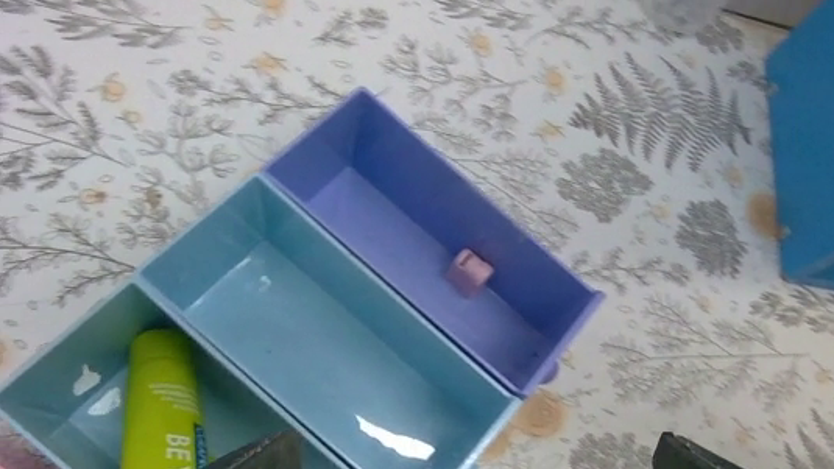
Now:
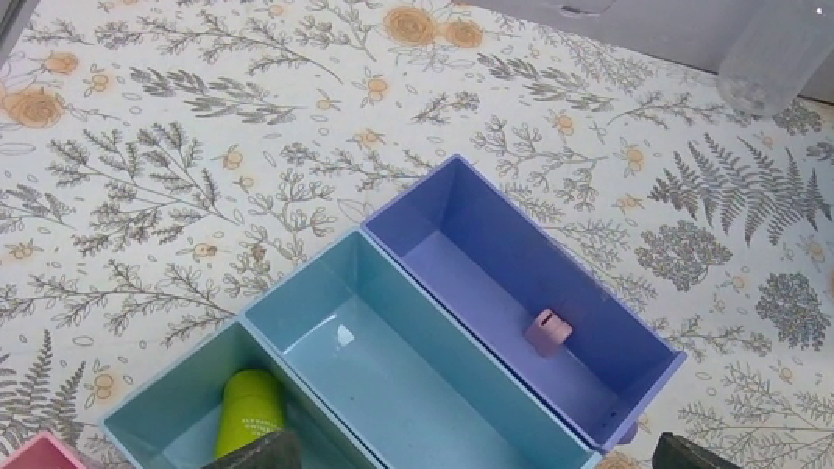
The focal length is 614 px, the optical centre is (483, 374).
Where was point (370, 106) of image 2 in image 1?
[266, 26]
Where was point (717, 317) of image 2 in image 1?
[638, 248]
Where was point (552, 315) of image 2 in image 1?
[472, 255]
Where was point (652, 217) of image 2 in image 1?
[573, 145]
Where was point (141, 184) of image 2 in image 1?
[7, 121]
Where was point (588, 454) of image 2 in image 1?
[509, 399]
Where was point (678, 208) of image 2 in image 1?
[599, 135]
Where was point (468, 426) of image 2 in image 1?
[391, 372]
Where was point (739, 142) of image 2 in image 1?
[661, 62]
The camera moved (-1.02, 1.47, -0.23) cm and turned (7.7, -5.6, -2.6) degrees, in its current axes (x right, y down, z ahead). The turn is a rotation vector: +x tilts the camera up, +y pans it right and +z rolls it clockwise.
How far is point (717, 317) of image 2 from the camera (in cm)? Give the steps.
In image 1: (638, 248)
Lens distortion: small
Corrected for the turn = (638, 248) rotated by (-7.7, 5.6, 2.6) degrees = (704, 338)
Disparity in y = 338 − 317 = 21 px
Pixels from centre = 338 − 374 = -36 px
Depth = (focal length × move down − pixels from centre × move ahead) ÷ disparity = (614 × 1.47 − (-36) × (-0.23)) ÷ 21 = (902.58 − 8.28) ÷ 21 = 894.3 ÷ 21 = 42.6 cm
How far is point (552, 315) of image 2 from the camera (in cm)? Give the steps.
In image 1: (472, 255)
Lens distortion: small
Corrected for the turn = (472, 255) rotated by (-7.7, 5.6, 2.6) degrees = (535, 340)
Disparity in y = 340 − 315 = 25 px
Pixels from centre = 340 − 374 = -34 px
Depth = (focal length × move down − pixels from centre × move ahead) ÷ disparity = (614 × 1.47 − (-34) × (-0.23)) ÷ 25 = (902.58 − 7.82) ÷ 25 = 894.76 ÷ 25 = 35.8 cm
